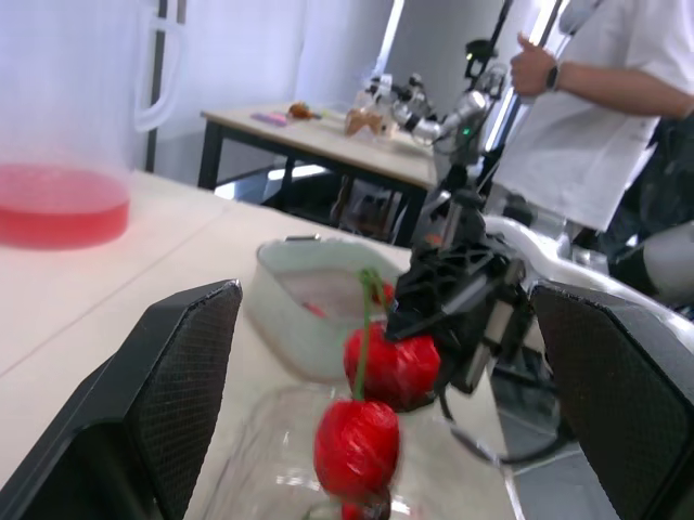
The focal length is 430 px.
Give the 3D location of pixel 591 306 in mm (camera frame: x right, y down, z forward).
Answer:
(44, 8, 76)

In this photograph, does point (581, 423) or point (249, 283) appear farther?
point (249, 283)

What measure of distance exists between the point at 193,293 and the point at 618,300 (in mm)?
80

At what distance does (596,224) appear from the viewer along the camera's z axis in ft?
3.25

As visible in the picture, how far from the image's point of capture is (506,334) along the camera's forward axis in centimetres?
17.8

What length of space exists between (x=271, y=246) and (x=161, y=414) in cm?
38.9

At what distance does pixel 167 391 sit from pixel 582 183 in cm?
108.6

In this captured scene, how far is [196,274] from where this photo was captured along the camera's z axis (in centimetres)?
49.5

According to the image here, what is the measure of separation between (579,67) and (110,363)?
1.04 meters

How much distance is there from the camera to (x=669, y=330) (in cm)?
6.8

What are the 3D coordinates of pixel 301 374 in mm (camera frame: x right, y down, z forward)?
(-41, 100, 376)

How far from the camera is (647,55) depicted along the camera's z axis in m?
0.86

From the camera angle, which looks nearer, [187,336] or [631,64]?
[187,336]

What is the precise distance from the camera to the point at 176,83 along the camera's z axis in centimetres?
50.0

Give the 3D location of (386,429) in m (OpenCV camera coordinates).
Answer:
(0.010, 0.046, 0.115)

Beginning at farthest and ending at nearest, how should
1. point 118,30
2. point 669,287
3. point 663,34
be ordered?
point 663,34
point 118,30
point 669,287

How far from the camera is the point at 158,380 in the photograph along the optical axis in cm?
6.1

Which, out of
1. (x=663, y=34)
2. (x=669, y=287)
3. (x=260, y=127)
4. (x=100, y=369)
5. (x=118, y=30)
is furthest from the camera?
(x=260, y=127)

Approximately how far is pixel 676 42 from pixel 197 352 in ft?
3.67

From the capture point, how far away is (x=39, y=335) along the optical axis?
0.35 metres

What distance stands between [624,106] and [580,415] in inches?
39.82

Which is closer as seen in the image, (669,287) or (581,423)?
(581,423)

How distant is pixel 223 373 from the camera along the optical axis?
3.45 inches
